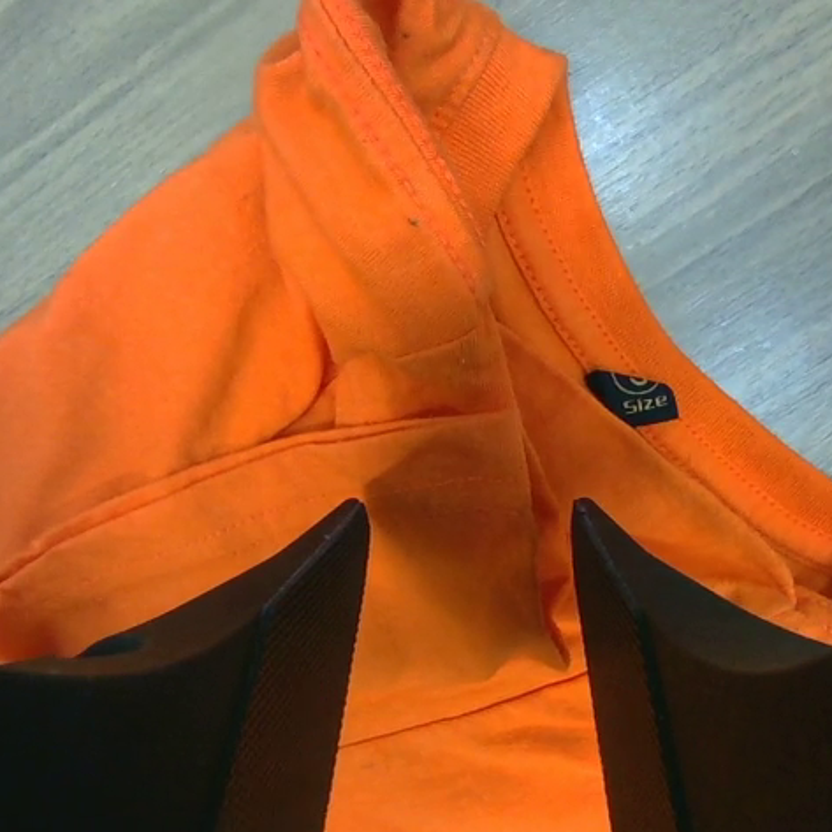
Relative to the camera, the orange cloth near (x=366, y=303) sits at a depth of 12.9 cm.
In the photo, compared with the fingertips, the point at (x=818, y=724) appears lower.
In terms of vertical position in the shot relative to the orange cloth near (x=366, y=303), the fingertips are further down.
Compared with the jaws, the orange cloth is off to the left.
